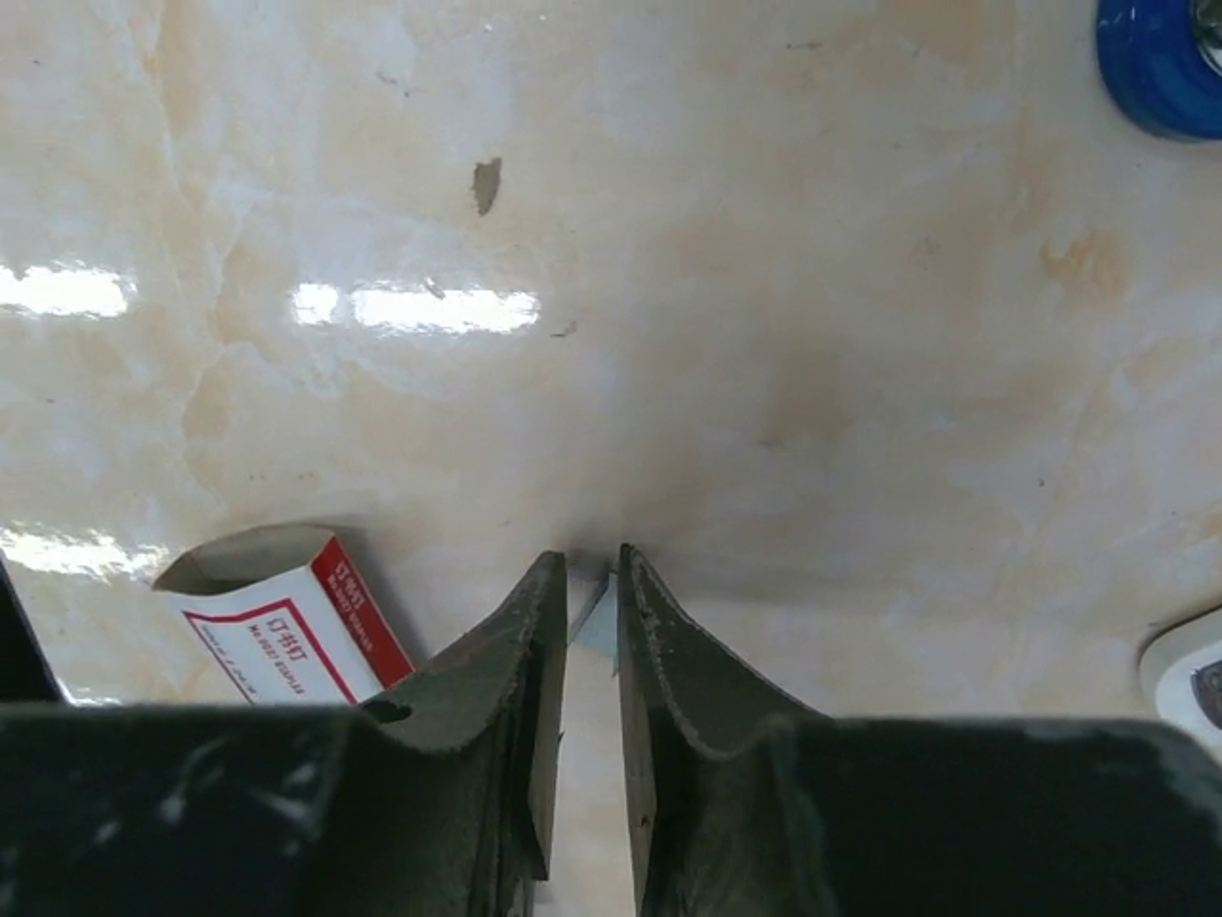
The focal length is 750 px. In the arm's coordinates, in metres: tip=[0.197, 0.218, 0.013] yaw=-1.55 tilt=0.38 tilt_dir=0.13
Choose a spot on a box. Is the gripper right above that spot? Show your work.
Box: pixel (277, 602)
Going straight down, the gripper lands at: (592, 556)
Error right in the image ≈ -0.057 m
Error up in the image ≈ 0.000 m
Image right, in the arm's axes = (cos(yaw), sin(yaw)) = (cos(-1.55), sin(-1.55)) = (0.021, -1.000)
Image up, in the arm's axes = (-sin(yaw), cos(yaw)) = (1.000, 0.021)
Move = error right * image right + error up * image up = -0.057 * (0.021, -1.000) + 0.000 * (1.000, 0.021) = (-0.001, 0.057) m
Goal = tip + move = (0.197, 0.218) + (-0.001, 0.057) = (0.196, 0.275) m
Length of the move = sqrt((-0.001)^2 + 0.057^2) = 0.057 m
Lined up (within 0.02 m)? 0.057 >= 0.02, so no
